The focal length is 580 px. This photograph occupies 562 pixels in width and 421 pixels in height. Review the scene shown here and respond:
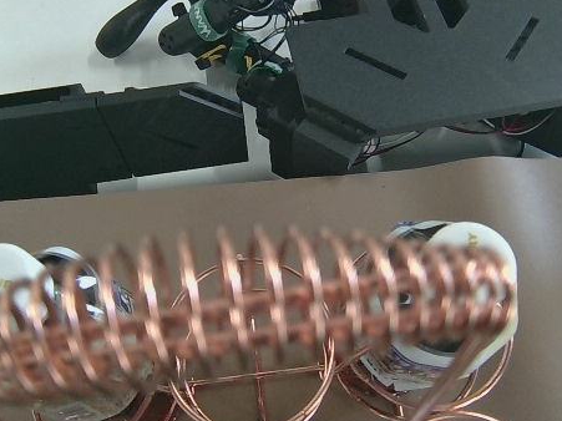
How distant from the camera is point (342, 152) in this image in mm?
438

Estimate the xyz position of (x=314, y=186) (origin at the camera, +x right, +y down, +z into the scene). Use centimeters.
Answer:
(2.6, -1.9, 45.1)

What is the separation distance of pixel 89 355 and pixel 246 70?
48.9 centimetres

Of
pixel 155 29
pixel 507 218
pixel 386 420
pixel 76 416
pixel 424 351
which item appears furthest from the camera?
pixel 155 29

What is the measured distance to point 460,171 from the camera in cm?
44.1

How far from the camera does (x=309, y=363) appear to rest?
41.0cm

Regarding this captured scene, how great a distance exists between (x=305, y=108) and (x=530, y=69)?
0.570 ft

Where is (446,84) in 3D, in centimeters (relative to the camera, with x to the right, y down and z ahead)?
(12.6, -9.6, 44.4)

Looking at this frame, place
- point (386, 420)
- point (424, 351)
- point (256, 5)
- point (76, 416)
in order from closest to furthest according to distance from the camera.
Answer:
1. point (424, 351)
2. point (76, 416)
3. point (386, 420)
4. point (256, 5)

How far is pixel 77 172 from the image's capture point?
0.52 meters

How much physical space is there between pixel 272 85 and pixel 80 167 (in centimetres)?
18.7

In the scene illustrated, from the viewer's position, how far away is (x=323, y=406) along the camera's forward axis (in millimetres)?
389

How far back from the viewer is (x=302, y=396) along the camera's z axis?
399 mm

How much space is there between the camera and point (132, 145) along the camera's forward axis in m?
0.49

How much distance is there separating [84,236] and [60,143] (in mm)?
89

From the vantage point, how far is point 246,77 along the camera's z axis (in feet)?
1.76

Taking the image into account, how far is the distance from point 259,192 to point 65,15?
1.259ft

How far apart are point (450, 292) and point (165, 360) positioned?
75 millimetres

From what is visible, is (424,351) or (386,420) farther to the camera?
(386,420)

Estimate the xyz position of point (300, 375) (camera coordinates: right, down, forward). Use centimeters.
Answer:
(1.4, 11.4, 40.6)

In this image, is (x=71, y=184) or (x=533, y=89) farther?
(x=71, y=184)

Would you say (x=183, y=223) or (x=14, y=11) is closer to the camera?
(x=183, y=223)

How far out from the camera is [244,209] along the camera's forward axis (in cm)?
44.9
